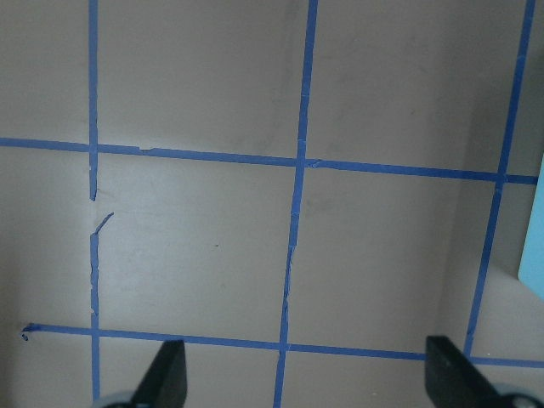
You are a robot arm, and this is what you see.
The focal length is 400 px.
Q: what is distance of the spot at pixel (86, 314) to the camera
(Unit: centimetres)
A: 51.2 cm
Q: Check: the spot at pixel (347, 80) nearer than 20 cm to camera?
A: no
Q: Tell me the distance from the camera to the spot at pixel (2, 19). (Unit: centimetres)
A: 44.3 cm
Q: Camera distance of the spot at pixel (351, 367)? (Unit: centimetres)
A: 51.9 cm
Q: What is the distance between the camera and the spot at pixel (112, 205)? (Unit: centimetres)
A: 48.3 cm
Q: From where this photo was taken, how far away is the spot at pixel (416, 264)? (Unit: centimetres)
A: 49.0 cm
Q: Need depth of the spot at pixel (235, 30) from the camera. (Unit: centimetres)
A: 44.0 cm
